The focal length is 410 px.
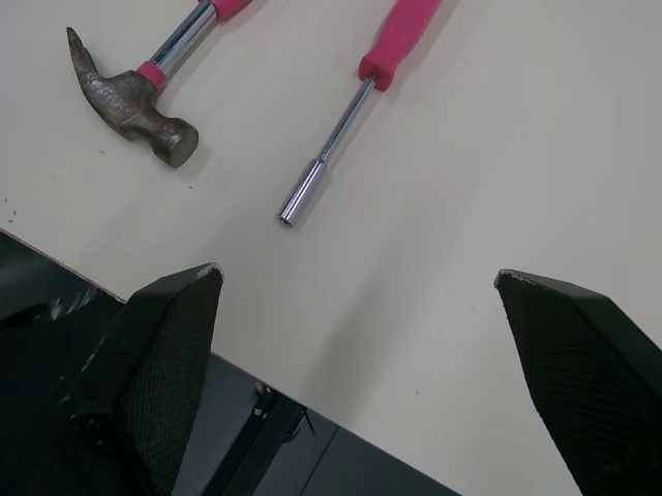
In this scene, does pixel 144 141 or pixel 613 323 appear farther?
pixel 144 141

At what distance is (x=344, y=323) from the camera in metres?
0.172

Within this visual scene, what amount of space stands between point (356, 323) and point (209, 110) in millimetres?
116

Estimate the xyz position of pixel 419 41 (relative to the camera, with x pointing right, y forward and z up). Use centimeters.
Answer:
(4.3, 20.1, 10.5)

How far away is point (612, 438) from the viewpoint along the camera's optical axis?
64 millimetres

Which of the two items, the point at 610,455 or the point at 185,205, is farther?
the point at 185,205

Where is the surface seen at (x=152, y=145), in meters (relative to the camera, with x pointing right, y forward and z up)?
(-0.077, 0.171, 0.046)

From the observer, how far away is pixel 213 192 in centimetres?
17.6

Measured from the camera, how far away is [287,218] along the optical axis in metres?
0.173

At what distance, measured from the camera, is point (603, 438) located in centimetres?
6.6

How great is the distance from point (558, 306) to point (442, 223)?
10.9cm

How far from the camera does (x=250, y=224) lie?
0.576 feet

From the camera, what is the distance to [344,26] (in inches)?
7.87

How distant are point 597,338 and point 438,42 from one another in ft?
0.595

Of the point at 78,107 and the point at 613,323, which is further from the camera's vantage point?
the point at 78,107

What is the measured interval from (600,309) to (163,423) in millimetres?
78

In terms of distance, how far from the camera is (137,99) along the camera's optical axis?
0.172 meters

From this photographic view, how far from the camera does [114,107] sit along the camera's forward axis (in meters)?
0.174

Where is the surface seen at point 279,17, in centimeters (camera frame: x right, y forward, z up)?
(-2.6, 19.6, 11.5)

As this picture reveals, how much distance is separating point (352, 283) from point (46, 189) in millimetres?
134

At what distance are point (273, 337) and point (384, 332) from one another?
47 mm
